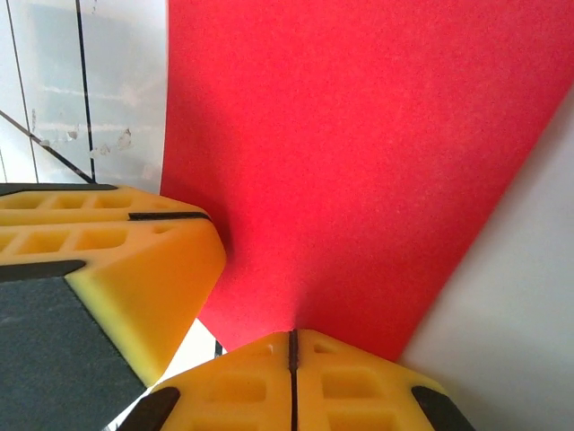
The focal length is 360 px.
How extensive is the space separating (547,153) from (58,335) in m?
0.091

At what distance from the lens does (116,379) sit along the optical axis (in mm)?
79

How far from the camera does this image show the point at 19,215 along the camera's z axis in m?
0.090

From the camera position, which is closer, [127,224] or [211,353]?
[127,224]

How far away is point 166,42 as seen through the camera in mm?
105

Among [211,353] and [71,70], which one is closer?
[211,353]

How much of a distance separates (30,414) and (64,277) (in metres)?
0.034

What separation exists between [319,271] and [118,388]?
0.053 meters

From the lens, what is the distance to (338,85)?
2.74 inches

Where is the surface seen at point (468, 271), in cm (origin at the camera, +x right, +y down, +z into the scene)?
(3.2, 0.9, 6.1)

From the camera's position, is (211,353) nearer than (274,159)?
No

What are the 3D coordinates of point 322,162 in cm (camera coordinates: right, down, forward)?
(0.8, -1.2, 7.7)

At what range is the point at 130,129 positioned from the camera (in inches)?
5.21

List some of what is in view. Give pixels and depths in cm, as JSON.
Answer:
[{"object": "paper", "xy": [359, 153], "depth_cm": 7.0}]

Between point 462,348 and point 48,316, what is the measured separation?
0.079 metres

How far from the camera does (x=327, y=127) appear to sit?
0.242 feet

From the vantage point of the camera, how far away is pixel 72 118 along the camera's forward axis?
0.559ft

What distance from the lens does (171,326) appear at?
0.280 ft
